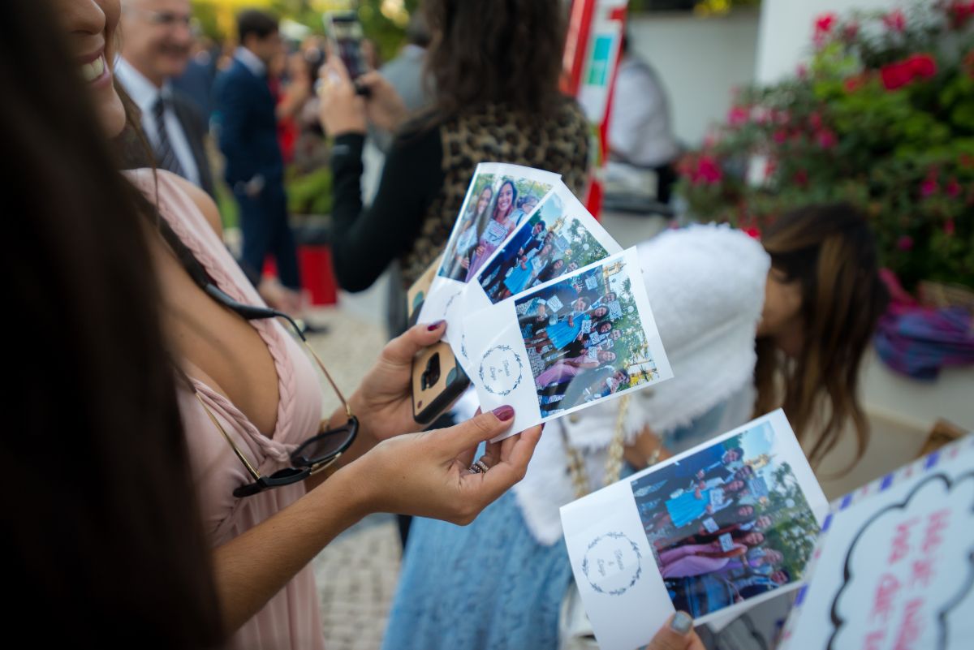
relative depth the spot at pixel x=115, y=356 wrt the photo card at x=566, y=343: -22.9 cm
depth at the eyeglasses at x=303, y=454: 81.4 cm
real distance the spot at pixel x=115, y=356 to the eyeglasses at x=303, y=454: 38.0 cm
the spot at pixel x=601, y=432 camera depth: 95.1 cm
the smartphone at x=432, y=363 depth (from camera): 77.7 cm
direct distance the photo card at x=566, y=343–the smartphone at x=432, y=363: 14.9 cm
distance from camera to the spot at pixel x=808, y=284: 113.3 cm
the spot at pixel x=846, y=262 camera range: 113.1 cm
